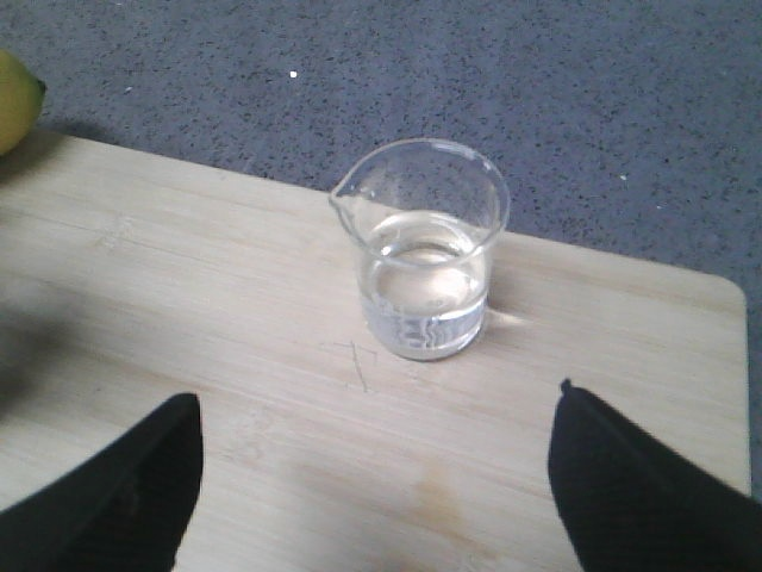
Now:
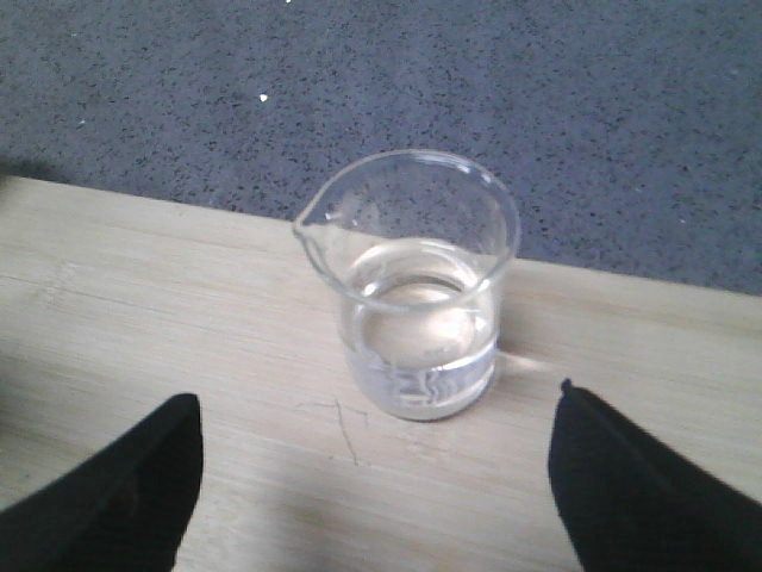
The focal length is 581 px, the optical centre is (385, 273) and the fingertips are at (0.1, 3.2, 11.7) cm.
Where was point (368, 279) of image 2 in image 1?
[385, 242]
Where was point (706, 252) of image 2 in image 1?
[676, 235]
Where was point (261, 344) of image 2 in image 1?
[291, 293]
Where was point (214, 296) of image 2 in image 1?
[252, 251]
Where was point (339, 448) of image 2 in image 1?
[353, 378]
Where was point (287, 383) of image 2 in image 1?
[312, 325]
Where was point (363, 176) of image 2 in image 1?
[386, 157]
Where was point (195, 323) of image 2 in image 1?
[236, 273]
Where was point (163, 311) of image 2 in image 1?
[209, 262]
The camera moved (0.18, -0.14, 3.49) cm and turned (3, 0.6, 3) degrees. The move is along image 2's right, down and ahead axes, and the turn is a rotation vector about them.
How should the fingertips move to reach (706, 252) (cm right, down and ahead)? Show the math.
In image 1: (676, 235)
Lens distortion: small
Without the rotation = (676, 235) rotated by (-3, -0.6, -3) degrees = (666, 251)
Parallax in x = 666 - 706 = -40 px
Pixels from centre = 666 - 385 = 281 px
Depth = (focal length × move right - pixels from centre × move ahead) / parallax = (581 × 0.18 - 281 × 3.49) / (-40) = (104.58 - 980.69) / (-40) = -876.11 / (-40) = 21.9 cm
Right of the camera = (x - centre x) × depth / focal length = (706 - 385) × 21.9 / 581 = 12.1 cm
Down from the camera = (y - centre y) × depth / focal length = (252 - 273) × 21.9 / 581 = -0.8 cm
Offset = (right, down, depth) - fingertips = (12.1, -0.8, 21.9) - (0.1, 3.2, 11.7) = (12.0, -4.0, 10.2) cm
Between the fingers? no
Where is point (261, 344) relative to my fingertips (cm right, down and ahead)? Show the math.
In image 1: (291, 293)
Lens distortion: small
Without the rotation = (291, 293) rotated by (-3, -0.6, -3) degrees = (286, 329)
Parallax in x = 286 - 261 = 25 px
Pixels from centre = 286 - 385 = -99 px
Depth = (focal length × move right - pixels from centre × move ahead) / parallax = (581 × 0.18 - (-99) × 3.49) / 25 = (104.58 - (-345.51)) / 25 = 450.09 / 25 = 18.0 cm
Right of the camera = (x - centre x) × depth / focal length = (261 - 385) × 18.0 / 581 = -3.8 cm
Down from the camera = (y - centre y) × depth / focal length = (344 - 273) × 18.0 / 581 = 2.2 cm
Offset = (right, down, depth) - fingertips = (-3.8, 2.2, 18.0) - (0.1, 3.2, 11.7) = (-3.9, -1.0, 6.3) cm
Between the fingers? no
